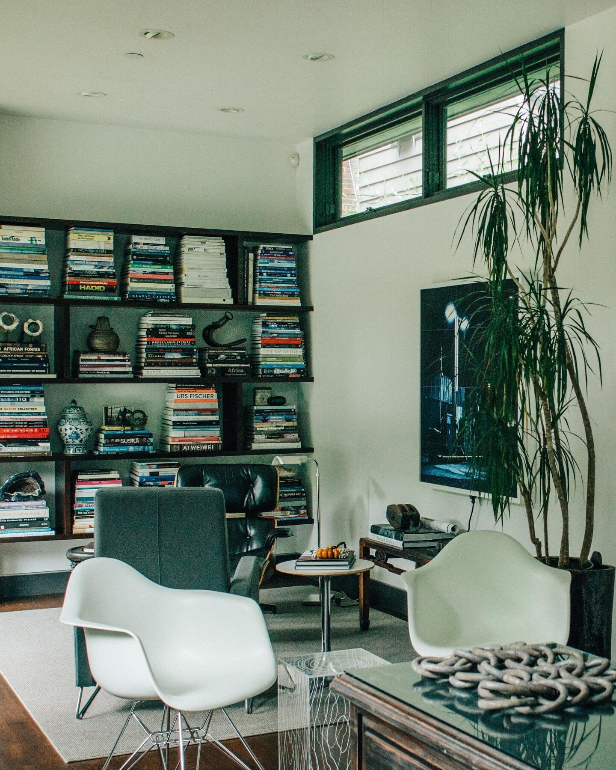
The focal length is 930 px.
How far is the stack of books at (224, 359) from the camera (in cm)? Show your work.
Opposite edges: (198, 361), (250, 361)
Real size ≈ 35.7 cm
Size in pixels = 250 − 198 = 52 px
Distance = focal length × real size ÷ size in pixels = 930 × 35.7 ÷ 52 = 638.5 cm
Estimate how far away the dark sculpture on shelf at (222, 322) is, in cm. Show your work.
Opposite edges: (201, 335), (233, 317)
Real size ≈ 25.0 cm
Size in pixels = √((233 − 201)² + (335 − 317)²) = 37 px
Distance = focal length × real size ÷ size in pixels = 930 × 25.0 ÷ 37 = 628.4 cm
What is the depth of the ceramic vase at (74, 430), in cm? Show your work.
Opposite edges: (76, 401), (64, 453)
Real size ≈ 34.5 cm
Size in pixels = √((76 − 64)² + (453 − 401)²) = 53 px
Distance = focal length × real size ÷ size in pixels = 930 × 34.5 ÷ 53 = 605.4 cm
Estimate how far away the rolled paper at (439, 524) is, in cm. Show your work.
Opposite edges: (420, 521), (459, 530)
Real size ≈ 21.2 cm
Size in pixels = √((459 − 420)² + (530 − 521)²) = 40 px
Distance = focal length × real size ÷ size in pixels = 930 × 21.2 ÷ 40 = 492.9 cm
